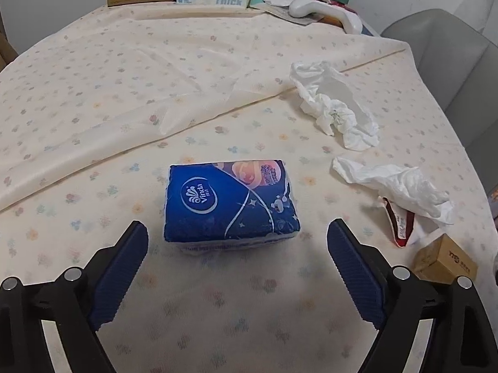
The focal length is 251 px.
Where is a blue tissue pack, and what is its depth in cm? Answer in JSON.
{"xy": [230, 206], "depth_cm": 13.4}
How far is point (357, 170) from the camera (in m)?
0.182
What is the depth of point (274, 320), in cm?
11.3
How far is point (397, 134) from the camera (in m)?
0.232
